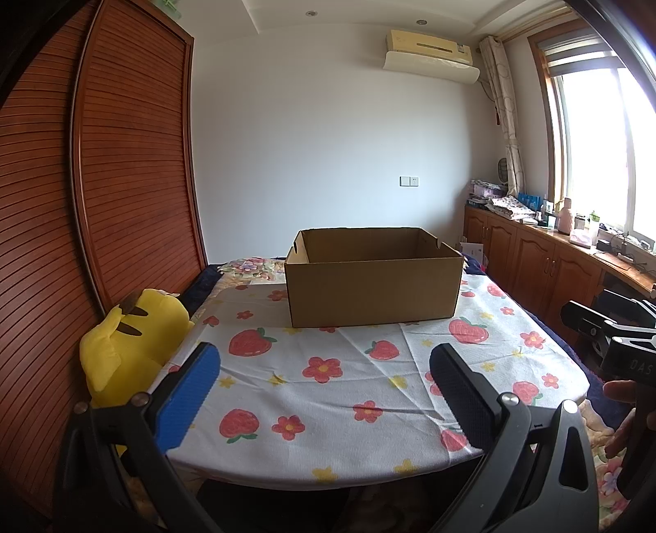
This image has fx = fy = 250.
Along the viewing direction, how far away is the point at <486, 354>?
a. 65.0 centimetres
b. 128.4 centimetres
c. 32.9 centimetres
c.
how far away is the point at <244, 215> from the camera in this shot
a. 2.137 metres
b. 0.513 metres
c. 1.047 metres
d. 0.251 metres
a.
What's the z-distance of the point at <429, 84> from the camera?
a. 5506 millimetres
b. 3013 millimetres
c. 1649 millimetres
c.
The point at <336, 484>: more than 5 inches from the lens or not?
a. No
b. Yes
b.
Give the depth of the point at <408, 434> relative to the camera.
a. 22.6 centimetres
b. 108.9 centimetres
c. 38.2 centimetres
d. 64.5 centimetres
a.
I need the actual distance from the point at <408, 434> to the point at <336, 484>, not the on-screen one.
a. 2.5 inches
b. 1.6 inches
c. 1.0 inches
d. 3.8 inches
d.
